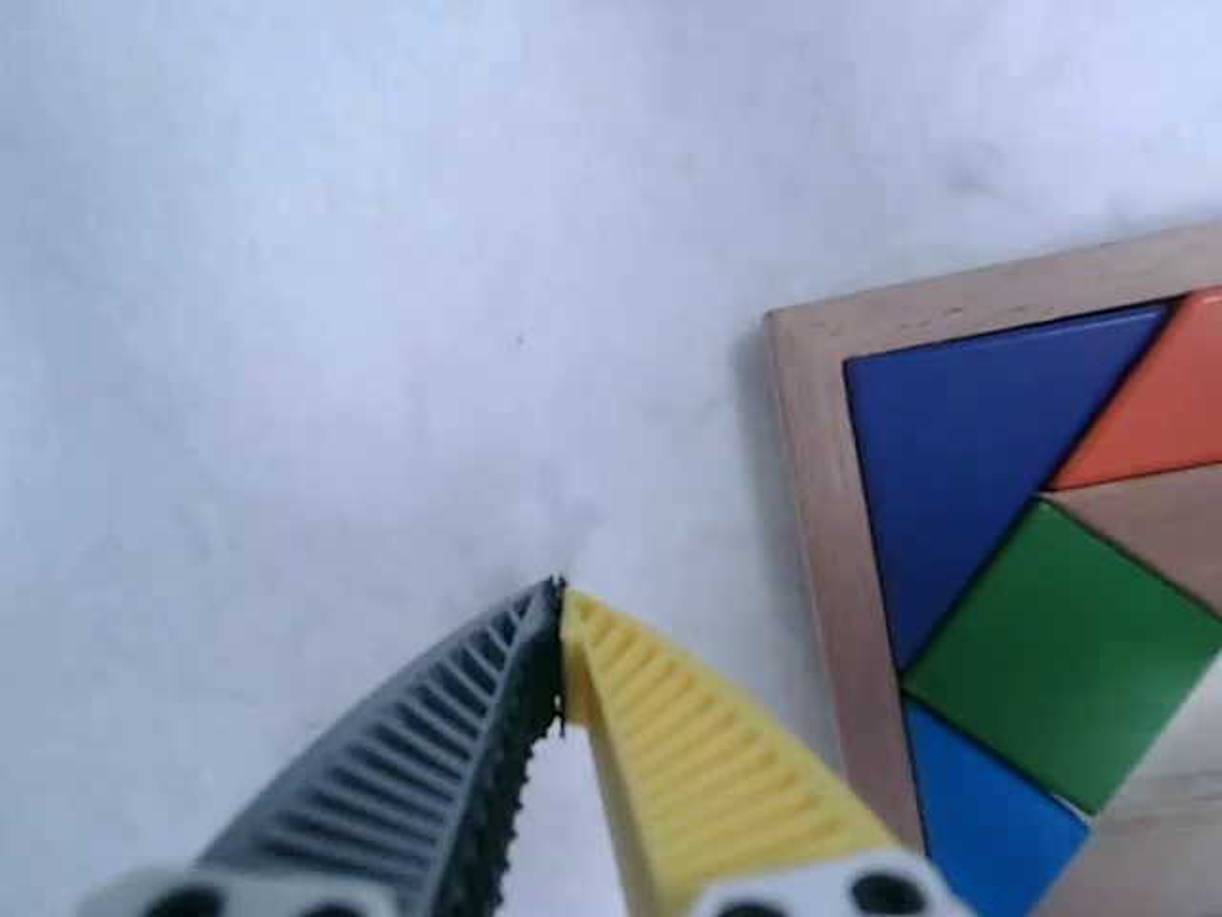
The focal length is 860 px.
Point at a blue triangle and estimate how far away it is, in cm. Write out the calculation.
Pixel: (969, 421)
Opposite edges: (863, 358), (1036, 490)
Span in the image = √((1036 − 863)² + (490 − 358)²) = 218 px
Actual span ≈ 3.3 cm
Depth = focal length × actual span ÷ span in the image = 860 × 3.3 ÷ 218 = 13.0 cm
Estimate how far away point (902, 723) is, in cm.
13.4
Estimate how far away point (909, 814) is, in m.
0.135
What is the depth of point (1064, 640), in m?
0.131
